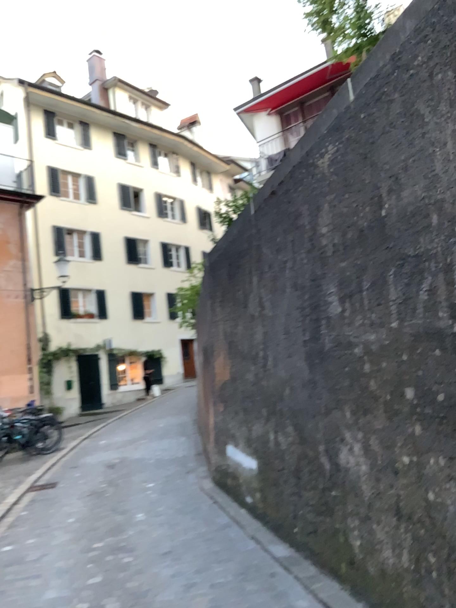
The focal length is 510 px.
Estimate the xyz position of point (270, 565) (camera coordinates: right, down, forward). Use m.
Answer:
(0.31, 1.89, 3.60)

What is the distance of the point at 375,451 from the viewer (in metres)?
2.69

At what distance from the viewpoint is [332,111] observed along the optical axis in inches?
127

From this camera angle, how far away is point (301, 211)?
12.1 feet

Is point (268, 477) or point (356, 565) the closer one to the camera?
point (356, 565)

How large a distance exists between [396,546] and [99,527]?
317cm

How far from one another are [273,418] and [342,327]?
128cm

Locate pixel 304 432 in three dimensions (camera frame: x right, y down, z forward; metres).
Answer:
(0.53, 0.93, 3.52)

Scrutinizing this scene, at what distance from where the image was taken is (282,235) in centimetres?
399

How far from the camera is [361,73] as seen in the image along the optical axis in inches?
116

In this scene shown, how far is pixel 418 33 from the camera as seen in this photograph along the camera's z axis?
2422 millimetres

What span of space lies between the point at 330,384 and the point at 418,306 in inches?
38.2

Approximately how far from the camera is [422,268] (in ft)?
7.81

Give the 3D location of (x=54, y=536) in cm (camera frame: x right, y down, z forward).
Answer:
(-157, 218, 464)

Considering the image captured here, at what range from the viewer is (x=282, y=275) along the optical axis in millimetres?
3938

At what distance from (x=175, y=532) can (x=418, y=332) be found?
10.1 ft

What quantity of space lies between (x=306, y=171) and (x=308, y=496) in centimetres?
224

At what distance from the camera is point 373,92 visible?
2805mm

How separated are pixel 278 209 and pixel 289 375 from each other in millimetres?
1337
